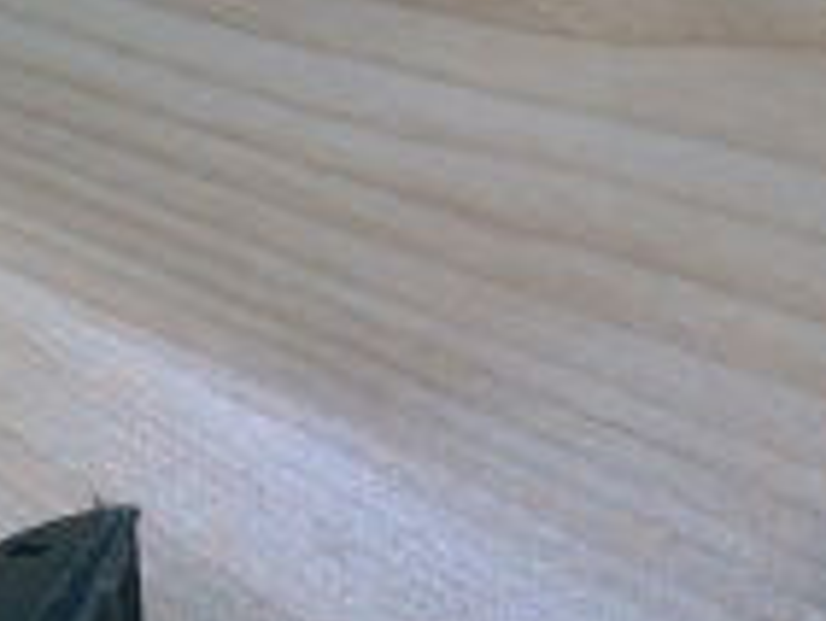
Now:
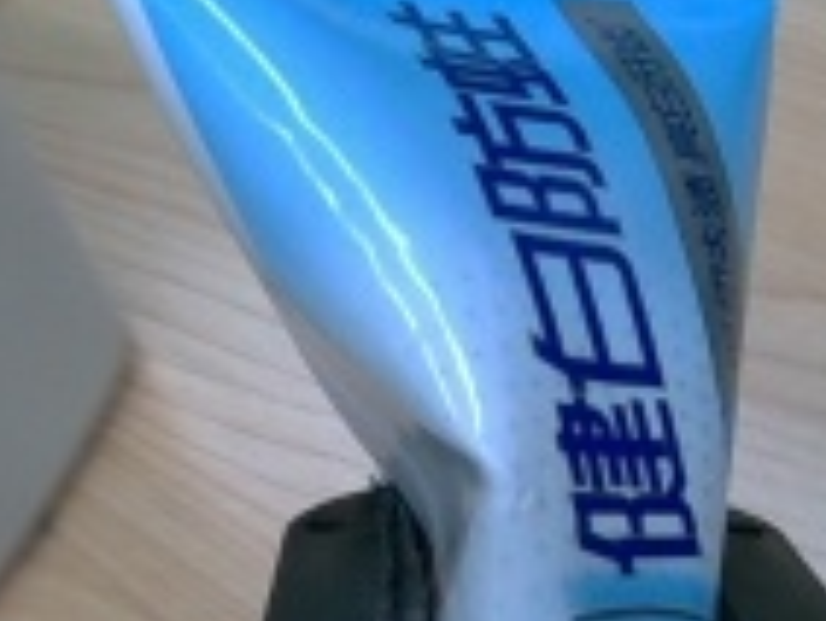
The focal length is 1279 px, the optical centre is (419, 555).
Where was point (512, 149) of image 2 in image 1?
out of view
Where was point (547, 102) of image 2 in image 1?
out of view
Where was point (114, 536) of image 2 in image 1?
out of view
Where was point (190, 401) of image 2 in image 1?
out of view
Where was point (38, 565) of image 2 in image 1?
out of view
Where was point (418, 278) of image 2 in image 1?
out of view
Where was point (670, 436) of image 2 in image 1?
out of view
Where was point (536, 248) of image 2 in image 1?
out of view
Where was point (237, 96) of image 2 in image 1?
out of view
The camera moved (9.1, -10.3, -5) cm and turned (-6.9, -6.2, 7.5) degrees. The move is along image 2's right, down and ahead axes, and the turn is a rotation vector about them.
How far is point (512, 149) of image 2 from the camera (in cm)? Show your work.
In image 1: out of view, so can't triangulate
Estimated depth: about 8.5 cm
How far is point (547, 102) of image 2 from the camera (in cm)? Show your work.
In image 1: out of view, so can't triangulate
Estimated depth: about 8.6 cm
